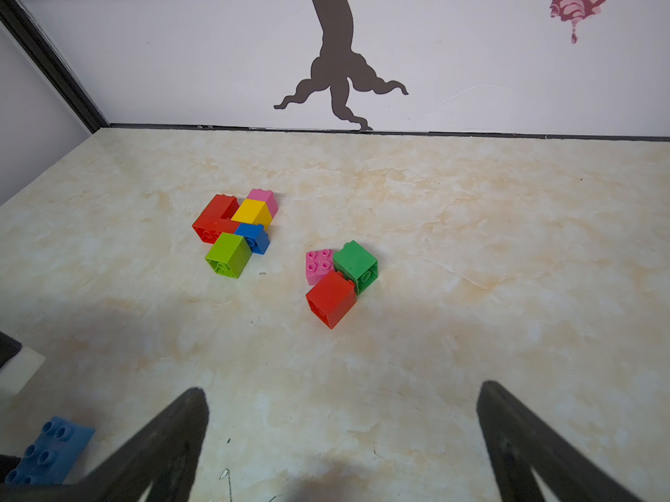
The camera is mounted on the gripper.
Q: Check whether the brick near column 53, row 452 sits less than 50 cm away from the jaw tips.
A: yep
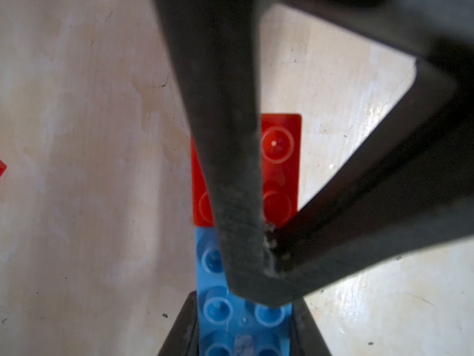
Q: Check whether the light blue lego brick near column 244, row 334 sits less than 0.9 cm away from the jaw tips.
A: nope
